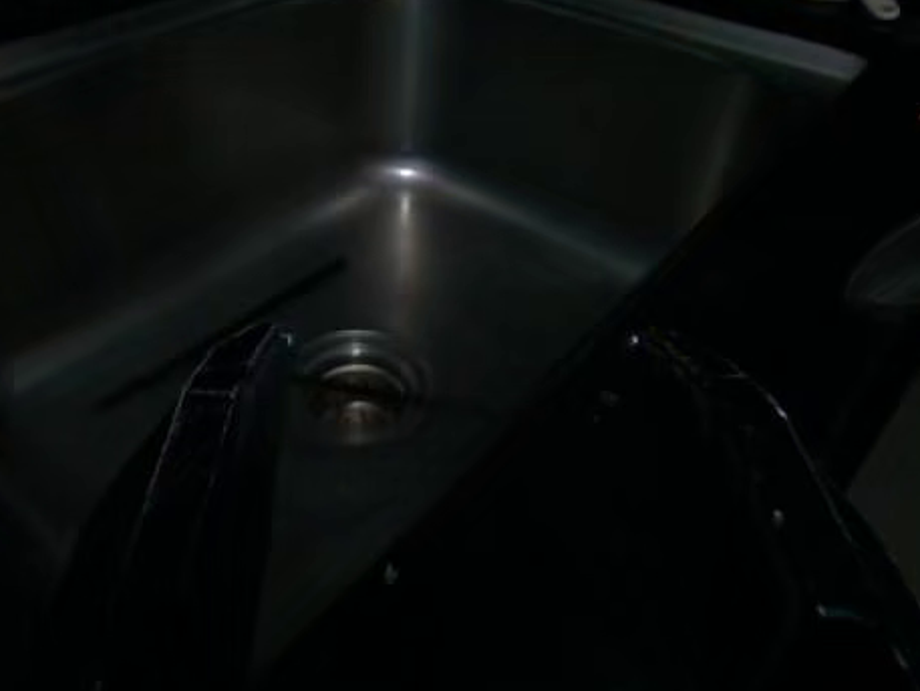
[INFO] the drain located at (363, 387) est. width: 0.085 meters.
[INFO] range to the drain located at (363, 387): 0.567 meters.
